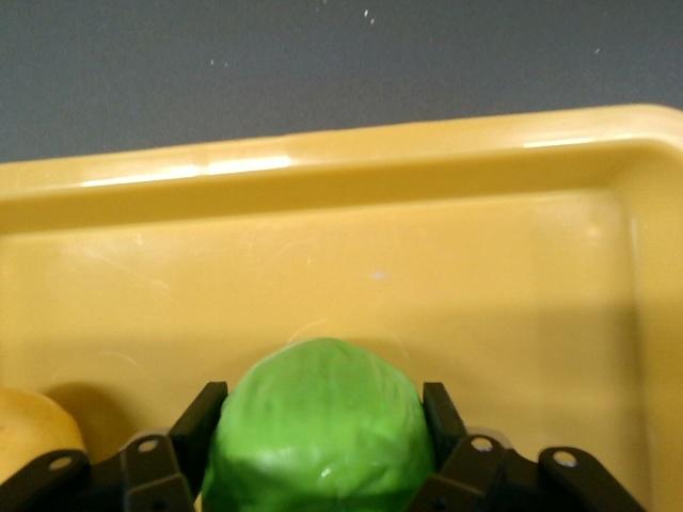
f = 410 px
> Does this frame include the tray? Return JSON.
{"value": true}
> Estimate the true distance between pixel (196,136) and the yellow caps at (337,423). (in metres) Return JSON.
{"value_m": null}
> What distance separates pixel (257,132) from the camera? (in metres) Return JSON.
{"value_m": 0.18}
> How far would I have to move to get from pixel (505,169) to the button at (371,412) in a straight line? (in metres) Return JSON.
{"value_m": null}
